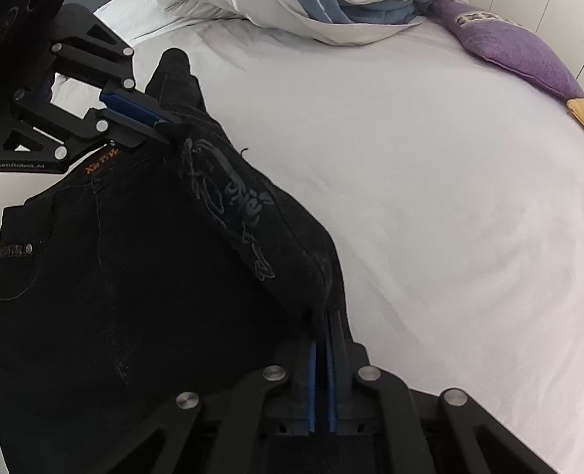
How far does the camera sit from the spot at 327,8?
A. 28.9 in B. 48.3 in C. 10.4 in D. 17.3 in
C
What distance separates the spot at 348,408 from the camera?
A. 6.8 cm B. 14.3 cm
A
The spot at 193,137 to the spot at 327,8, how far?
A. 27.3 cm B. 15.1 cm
A
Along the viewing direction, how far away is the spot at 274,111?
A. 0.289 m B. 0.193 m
A
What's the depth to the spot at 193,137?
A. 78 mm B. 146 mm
B
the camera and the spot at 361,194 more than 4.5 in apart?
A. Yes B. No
A
